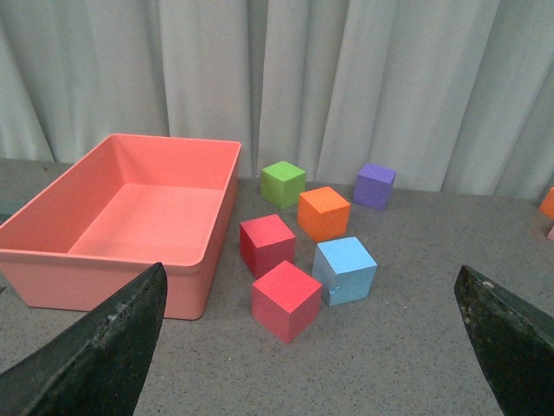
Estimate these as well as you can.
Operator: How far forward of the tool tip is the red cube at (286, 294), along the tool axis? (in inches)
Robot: 8.3
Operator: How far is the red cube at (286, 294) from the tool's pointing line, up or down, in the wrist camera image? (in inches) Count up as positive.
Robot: -8.1
